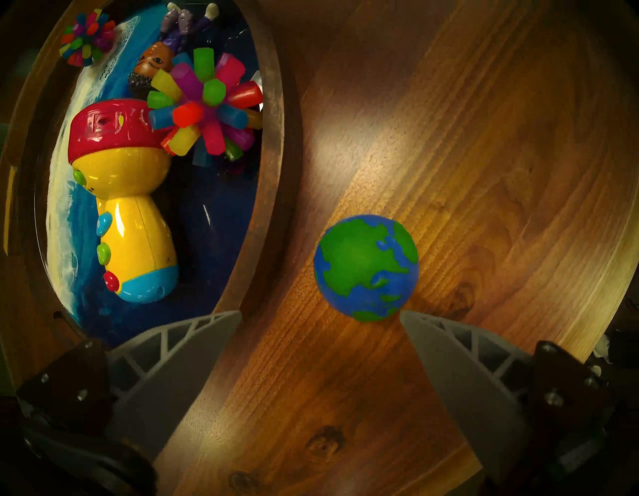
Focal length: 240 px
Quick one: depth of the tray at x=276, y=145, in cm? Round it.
14
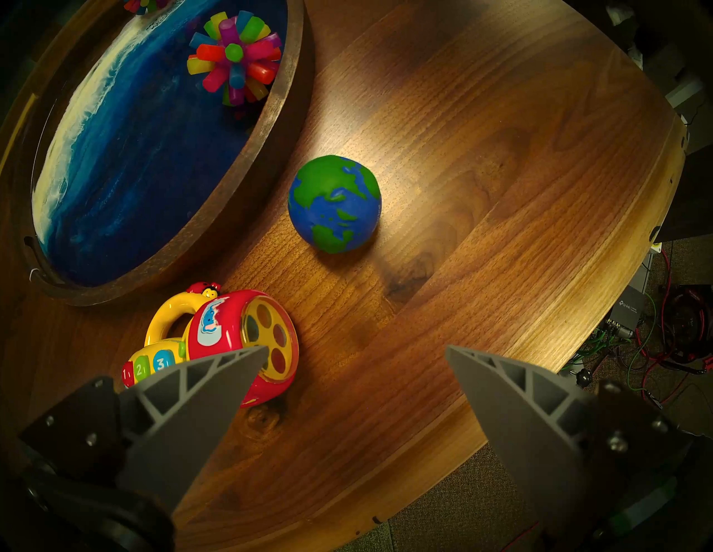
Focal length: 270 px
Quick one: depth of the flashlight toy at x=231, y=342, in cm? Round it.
15
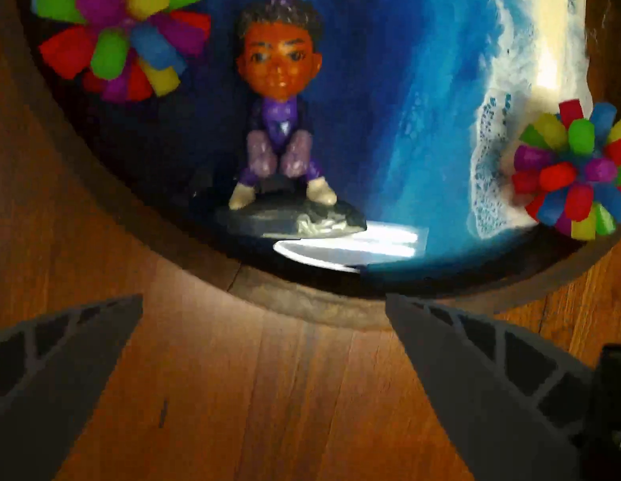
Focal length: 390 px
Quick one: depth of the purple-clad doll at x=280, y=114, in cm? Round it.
16
